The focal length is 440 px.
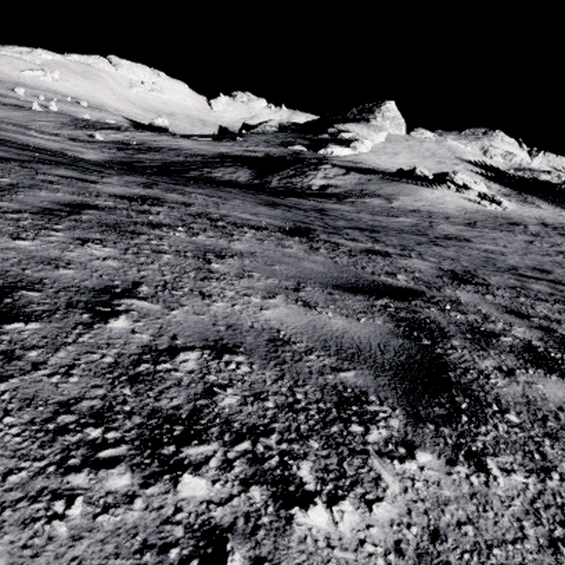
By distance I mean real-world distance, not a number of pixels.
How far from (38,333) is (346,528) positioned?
1.14m

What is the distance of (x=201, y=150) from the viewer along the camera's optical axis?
1601 inches

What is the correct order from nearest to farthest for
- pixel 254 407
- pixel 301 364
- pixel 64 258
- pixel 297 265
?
pixel 254 407 < pixel 301 364 < pixel 64 258 < pixel 297 265

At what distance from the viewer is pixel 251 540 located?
102cm

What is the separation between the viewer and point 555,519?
1.49m

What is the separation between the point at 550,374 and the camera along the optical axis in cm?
287

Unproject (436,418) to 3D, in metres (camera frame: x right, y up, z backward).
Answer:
(0.57, -0.50, -1.86)

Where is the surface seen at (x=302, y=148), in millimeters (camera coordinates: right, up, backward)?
(2318, 16600, -53806)

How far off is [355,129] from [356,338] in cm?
6995

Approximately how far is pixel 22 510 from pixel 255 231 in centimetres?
436

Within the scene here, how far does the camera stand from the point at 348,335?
2.46m

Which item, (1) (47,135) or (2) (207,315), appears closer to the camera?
(2) (207,315)

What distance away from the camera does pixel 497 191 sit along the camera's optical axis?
5629cm

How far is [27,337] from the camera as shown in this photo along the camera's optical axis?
146 cm

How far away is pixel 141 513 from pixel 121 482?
0.09m

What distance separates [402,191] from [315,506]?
28697 mm

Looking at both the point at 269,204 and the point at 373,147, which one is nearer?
the point at 269,204

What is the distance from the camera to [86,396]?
1.27m

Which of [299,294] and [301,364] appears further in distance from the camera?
[299,294]

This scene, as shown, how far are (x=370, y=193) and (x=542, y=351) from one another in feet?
82.0

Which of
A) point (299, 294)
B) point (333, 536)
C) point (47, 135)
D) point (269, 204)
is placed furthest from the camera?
point (47, 135)

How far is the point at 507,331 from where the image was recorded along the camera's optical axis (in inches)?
142

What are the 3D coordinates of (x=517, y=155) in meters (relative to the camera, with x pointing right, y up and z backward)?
(38.10, 21.38, -77.08)
